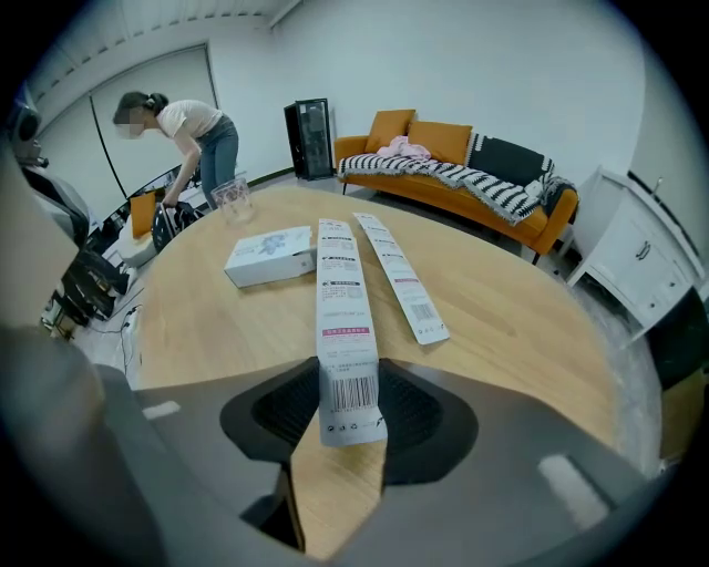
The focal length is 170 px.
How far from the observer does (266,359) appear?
0.140 m

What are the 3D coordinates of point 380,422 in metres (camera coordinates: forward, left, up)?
(0.088, -0.018, -0.092)

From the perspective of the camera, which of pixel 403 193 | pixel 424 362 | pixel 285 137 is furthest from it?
pixel 285 137

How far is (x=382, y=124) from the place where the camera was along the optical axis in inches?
46.63

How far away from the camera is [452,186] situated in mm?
806

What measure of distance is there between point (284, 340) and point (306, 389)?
82mm

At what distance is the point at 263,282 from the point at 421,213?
1.327m

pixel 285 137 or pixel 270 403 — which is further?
pixel 285 137

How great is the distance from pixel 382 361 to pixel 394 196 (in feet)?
5.426

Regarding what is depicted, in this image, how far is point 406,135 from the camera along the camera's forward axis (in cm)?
115.0

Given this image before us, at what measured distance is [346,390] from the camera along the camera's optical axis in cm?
9.6

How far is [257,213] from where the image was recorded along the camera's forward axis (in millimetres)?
371

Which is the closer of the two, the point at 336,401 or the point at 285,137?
the point at 336,401

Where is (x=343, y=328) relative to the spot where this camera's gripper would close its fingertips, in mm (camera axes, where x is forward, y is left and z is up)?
(5, -1, 20)

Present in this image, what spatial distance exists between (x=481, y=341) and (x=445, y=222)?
1243 millimetres

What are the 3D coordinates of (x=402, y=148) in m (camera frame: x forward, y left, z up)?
(1.053, -0.379, 0.994)

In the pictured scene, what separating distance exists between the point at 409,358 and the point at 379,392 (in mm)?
50

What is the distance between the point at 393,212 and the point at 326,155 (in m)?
2.328

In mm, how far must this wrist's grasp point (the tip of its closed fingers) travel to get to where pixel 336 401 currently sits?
28

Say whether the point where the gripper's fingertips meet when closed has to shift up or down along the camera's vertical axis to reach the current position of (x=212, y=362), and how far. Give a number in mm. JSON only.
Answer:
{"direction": "down", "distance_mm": 34}

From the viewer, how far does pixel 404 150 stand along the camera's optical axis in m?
1.044

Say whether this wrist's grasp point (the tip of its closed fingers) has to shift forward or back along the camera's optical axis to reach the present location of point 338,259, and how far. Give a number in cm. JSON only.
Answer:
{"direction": "forward", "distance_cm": 3.1}

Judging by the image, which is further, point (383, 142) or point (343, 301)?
point (383, 142)

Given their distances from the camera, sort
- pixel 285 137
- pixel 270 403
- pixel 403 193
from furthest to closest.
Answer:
pixel 285 137 > pixel 403 193 > pixel 270 403

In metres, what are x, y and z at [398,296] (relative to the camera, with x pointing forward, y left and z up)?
(0.163, -0.045, -0.016)

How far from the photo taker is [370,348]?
0.351 ft

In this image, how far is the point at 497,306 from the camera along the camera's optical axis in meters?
0.157
